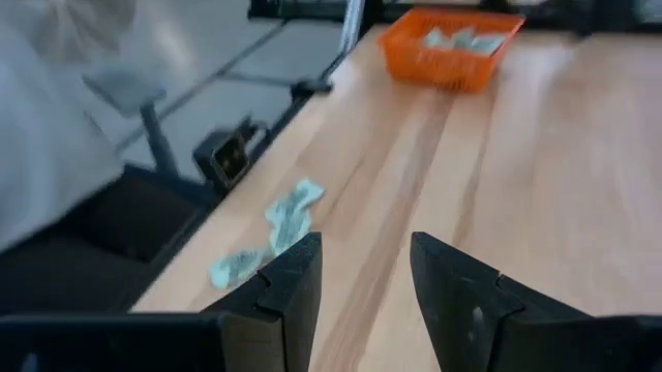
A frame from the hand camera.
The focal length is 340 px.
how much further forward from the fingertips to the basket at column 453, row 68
Estimated 33.5 centimetres.

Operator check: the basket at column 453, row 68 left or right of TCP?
I'd say right.

